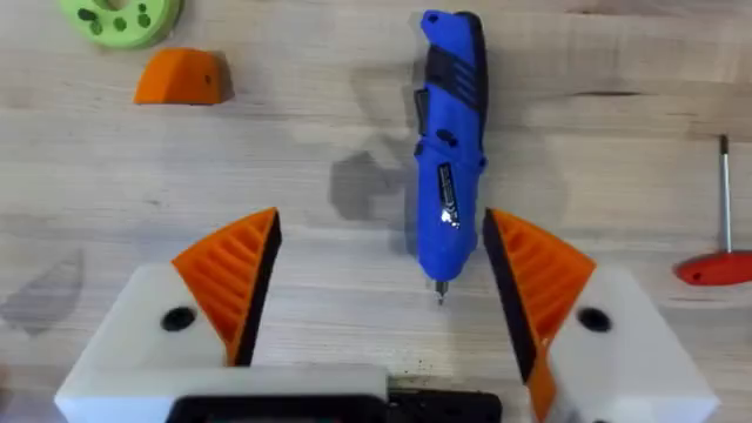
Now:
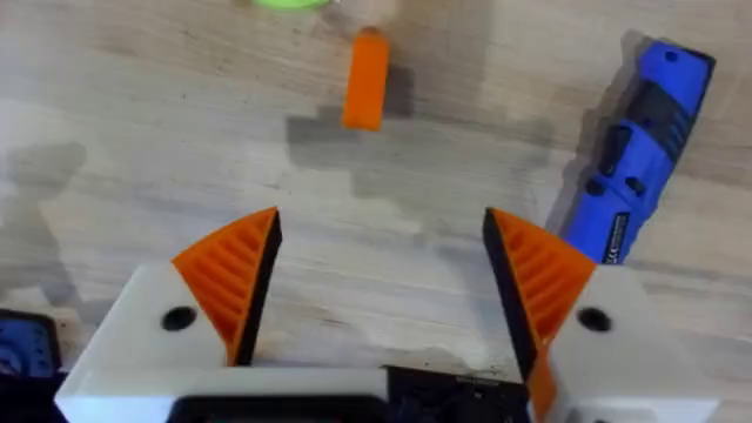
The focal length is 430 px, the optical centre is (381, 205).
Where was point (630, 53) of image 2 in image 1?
[419, 30]
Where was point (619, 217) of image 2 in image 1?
[442, 169]
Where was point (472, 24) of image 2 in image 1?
[282, 33]
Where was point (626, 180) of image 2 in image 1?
[437, 133]
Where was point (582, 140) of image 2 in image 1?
[407, 114]
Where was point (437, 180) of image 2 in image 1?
[292, 173]
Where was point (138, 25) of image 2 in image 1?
[28, 82]
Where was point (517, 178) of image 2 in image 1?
[363, 160]
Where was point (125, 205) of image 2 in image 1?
[34, 238]
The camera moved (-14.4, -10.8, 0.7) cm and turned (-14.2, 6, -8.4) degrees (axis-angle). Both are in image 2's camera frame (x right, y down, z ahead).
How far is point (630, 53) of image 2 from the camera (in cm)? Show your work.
Match in image 1: (419, 30)
Lens distortion: small
Corrected for the turn = (419, 30) rotated by (14.2, -6, 8.4) degrees = (413, -103)
Disparity in x = 413 - 630 = -217 px
Pixels from centre = 413 - 381 = 32 px
Depth = (focal length × move right - pixels from centre × move ahead) / disparity = (430 × (-14.4) - 32 × 0.7) / (-217) = (-6192 - 22.4) / (-217) = -6214.4 / (-217) = 28.6 cm
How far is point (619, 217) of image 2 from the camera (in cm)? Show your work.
Match in image 1: (442, 169)
Lens distortion: small
Corrected for the turn = (442, 169) rotated by (14.2, -6, 8.4) degrees = (411, 65)
Disparity in x = 411 - 619 = -208 px
Pixels from centre = 411 - 381 = 30 px
Depth = (focal length × move right - pixels from centre × move ahead) / disparity = (430 × (-14.4) - 30 × 0.7) / (-208) = (-6192 - 21) / (-208) = -6213 / (-208) = 29.9 cm
